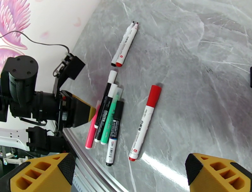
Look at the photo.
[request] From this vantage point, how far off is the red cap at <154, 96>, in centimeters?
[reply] ~23.1 centimeters.
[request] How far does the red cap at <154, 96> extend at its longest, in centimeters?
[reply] ~3.8 centimeters.
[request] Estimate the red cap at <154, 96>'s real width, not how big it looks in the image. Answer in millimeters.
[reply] ~18 millimeters.
